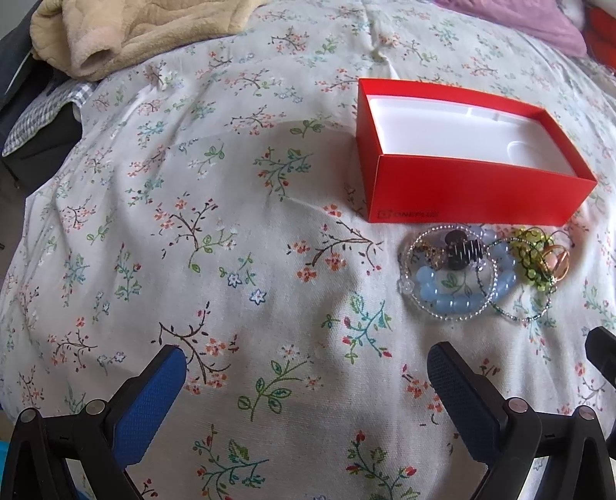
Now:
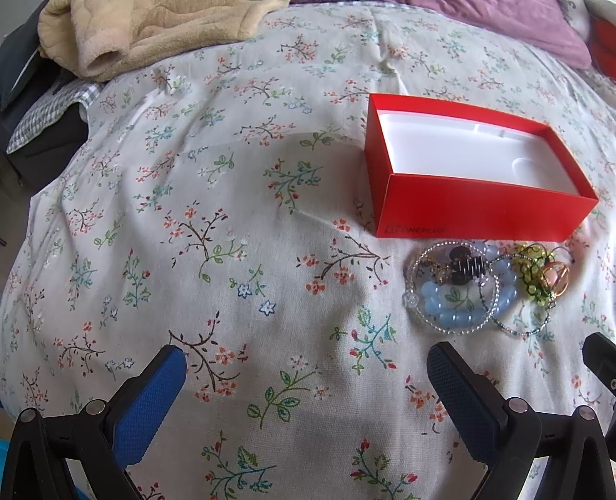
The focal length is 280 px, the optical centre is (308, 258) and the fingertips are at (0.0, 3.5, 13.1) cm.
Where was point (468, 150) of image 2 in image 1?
[462, 133]
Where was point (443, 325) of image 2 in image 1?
[440, 312]
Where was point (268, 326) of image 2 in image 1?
[258, 315]
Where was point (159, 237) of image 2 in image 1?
[150, 229]
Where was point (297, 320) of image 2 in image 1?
[288, 308]
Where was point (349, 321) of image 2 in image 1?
[342, 308]
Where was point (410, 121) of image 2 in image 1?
[401, 106]
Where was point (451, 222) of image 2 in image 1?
[446, 206]
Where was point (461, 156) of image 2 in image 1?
[454, 139]
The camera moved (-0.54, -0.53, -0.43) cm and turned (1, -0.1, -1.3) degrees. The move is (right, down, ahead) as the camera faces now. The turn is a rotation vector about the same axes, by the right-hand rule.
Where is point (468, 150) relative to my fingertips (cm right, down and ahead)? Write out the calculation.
Match in image 1: (462, 133)
Lens distortion: too large to triangulate
Estimated depth ≈ 17.4 cm
Right of the camera ≈ 12.1 cm
Down from the camera ≈ -8.1 cm
Offset = (right, down, depth) − fingertips = (12.1, -8.1, 17.4) − (0.0, 3.5, 13.1) = (12.1, -11.6, 4.3) cm
Would closing now pinch that exact spot? no
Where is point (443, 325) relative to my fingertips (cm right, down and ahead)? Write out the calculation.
Match in image 1: (440, 312)
Lens distortion: too large to triangulate
Estimated depth ≈ 15.2 cm
Right of the camera ≈ 8.2 cm
Down from the camera ≈ 4.1 cm
Offset = (right, down, depth) − fingertips = (8.2, 4.1, 15.2) − (0.0, 3.5, 13.1) = (8.2, 0.6, 2.1) cm
Would closing now pinch that exact spot? no
